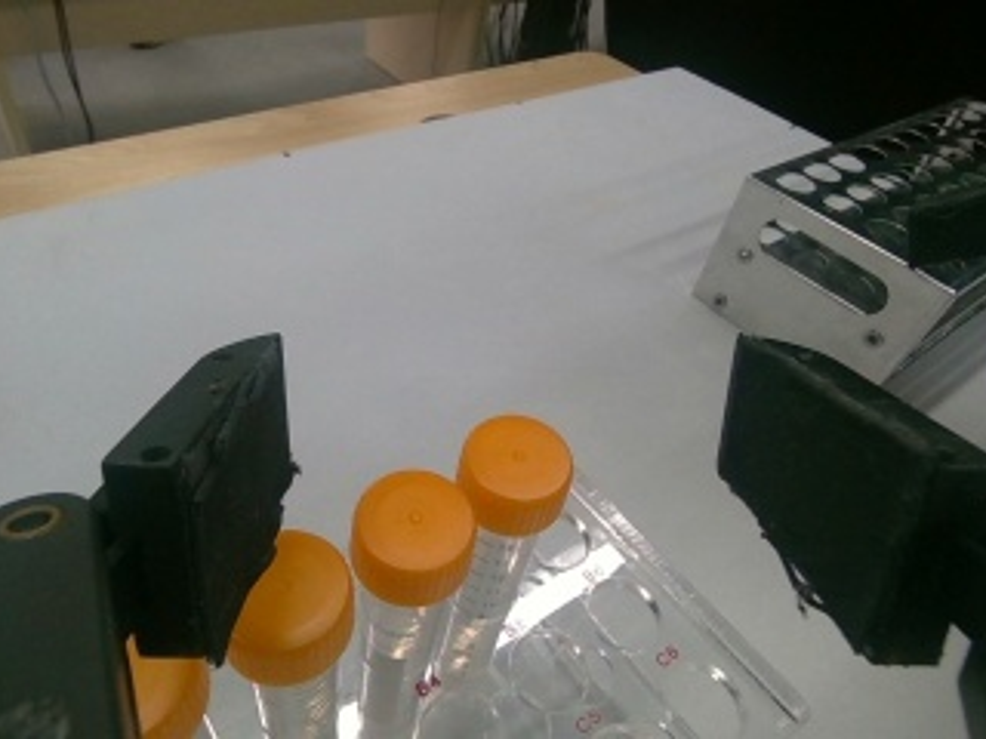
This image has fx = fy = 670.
A grasp on the cap near (411, 524) requires a jaw opening of about 2 centimetres.
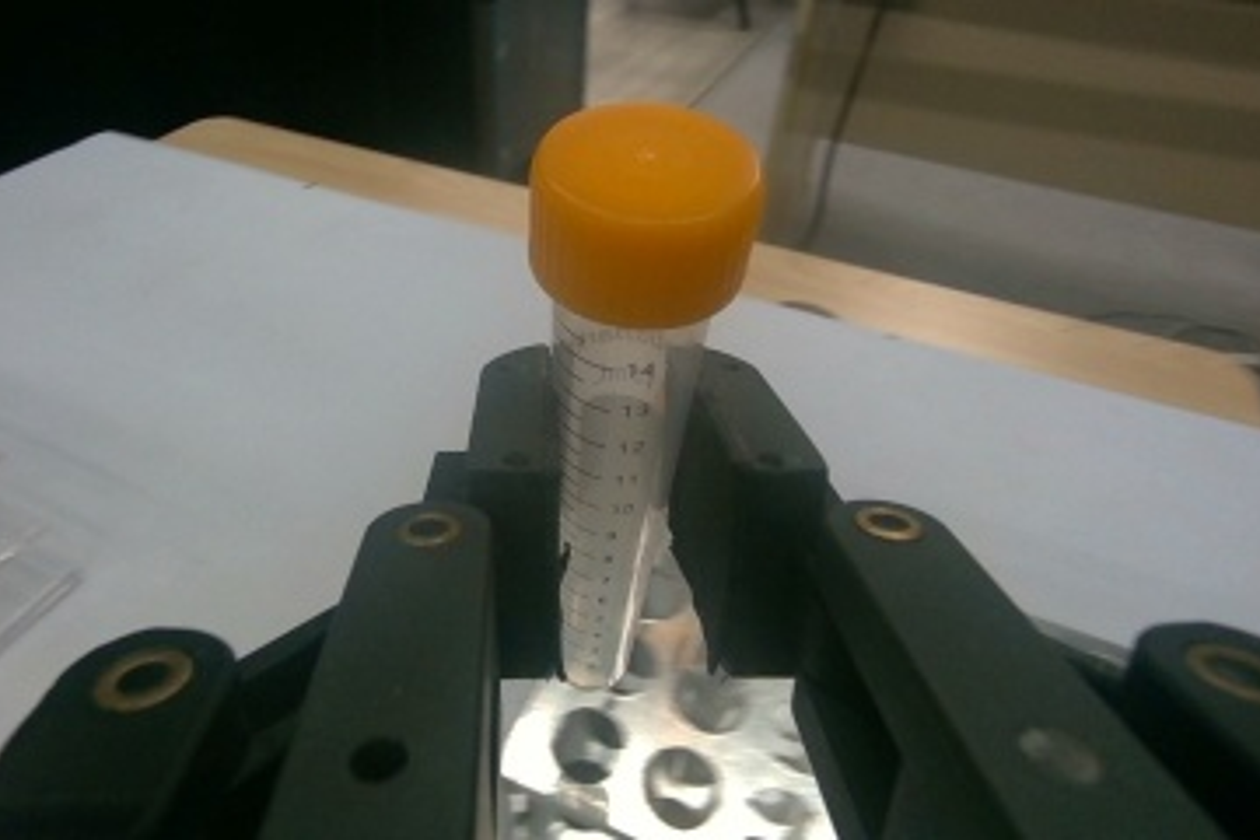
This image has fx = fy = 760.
A grasp on the orange cap near (645, 176) requires a jaw opening of about 2 centimetres.
